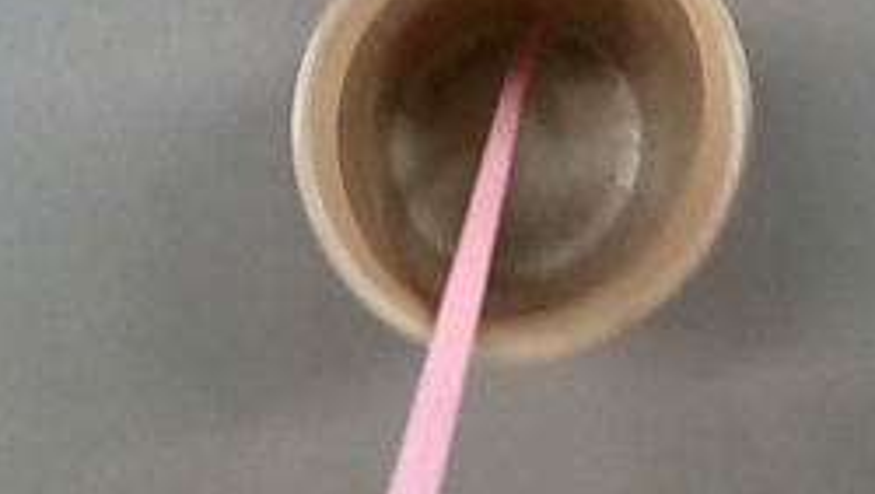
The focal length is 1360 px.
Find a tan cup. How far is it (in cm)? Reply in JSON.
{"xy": [379, 36], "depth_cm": 28.4}
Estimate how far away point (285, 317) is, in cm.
36.4
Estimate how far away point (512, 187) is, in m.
0.359
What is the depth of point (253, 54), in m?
0.367
